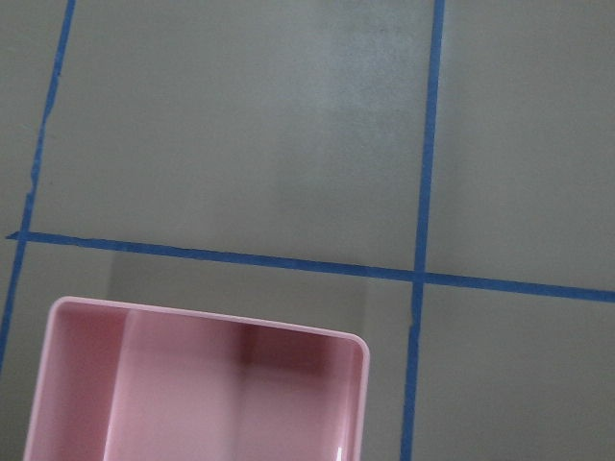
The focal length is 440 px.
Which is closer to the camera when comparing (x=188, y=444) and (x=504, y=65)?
(x=188, y=444)

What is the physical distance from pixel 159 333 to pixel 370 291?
213 millimetres

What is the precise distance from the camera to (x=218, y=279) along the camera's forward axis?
45.2 centimetres

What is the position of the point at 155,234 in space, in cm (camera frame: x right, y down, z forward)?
(-16.1, 0.6, 46.7)

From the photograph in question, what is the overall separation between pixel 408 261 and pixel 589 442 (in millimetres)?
222

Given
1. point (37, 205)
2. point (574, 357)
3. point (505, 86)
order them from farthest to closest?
1. point (37, 205)
2. point (505, 86)
3. point (574, 357)

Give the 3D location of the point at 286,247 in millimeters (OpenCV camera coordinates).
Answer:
(-22, 19, 451)

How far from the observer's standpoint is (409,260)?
43.5 cm

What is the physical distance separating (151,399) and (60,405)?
0.086 meters

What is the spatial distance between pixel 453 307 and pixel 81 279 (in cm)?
37.9

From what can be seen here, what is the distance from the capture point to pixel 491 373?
16.13 inches

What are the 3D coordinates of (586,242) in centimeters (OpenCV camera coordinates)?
(26.4, 1.3, 42.2)

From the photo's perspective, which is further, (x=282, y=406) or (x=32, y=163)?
(x=32, y=163)

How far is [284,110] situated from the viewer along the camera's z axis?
0.477 m

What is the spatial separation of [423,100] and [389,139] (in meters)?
0.055

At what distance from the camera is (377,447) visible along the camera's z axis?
0.407 meters

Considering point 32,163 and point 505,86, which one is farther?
point 32,163

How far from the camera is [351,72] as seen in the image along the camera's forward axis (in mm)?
476

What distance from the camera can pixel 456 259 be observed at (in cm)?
43.1

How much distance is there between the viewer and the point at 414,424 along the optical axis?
40.8 centimetres

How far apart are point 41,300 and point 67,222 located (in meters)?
0.086

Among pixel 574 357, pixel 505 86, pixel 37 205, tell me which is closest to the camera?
pixel 574 357

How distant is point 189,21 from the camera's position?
0.509 metres
